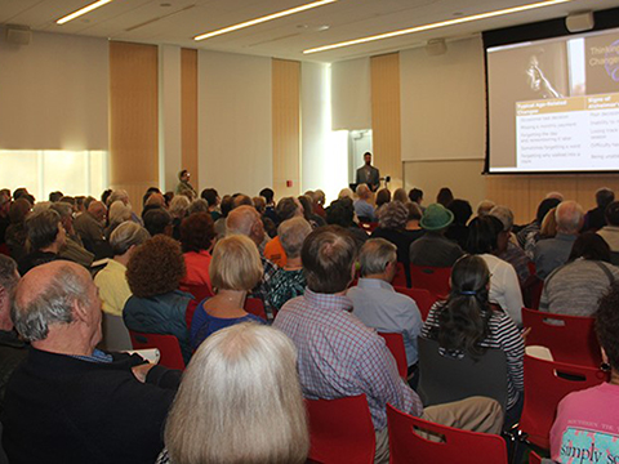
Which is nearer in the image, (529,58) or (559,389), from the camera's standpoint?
(559,389)

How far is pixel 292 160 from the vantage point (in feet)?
54.4

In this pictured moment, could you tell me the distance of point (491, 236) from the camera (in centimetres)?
479

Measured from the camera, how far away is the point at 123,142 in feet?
46.4

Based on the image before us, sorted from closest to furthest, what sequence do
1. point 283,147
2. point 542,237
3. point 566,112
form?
1. point 542,237
2. point 566,112
3. point 283,147

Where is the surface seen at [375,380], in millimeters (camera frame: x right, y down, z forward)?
(267, 599, 2691)

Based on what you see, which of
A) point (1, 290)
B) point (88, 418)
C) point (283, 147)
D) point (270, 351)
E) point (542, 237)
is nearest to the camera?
point (270, 351)

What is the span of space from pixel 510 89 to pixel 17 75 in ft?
30.7

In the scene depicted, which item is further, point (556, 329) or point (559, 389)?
point (556, 329)

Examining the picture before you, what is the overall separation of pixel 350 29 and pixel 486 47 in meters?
2.78

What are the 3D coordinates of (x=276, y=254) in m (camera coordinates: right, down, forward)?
(-0.29, 0.20, 5.86)

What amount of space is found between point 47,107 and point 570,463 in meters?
13.0

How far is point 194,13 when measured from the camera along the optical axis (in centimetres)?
1145

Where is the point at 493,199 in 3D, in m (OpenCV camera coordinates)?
(3.82, -0.68, 13.82)

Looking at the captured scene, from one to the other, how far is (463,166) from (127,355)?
12631 mm

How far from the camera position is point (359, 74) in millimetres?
16248

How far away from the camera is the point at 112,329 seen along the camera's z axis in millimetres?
4235

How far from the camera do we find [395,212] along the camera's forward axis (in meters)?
6.61

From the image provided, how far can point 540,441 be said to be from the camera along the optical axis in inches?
124

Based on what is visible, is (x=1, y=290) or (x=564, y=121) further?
(x=564, y=121)

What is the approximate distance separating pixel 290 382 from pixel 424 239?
4561 mm

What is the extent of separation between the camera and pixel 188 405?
147cm

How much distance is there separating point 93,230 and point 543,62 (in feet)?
28.8
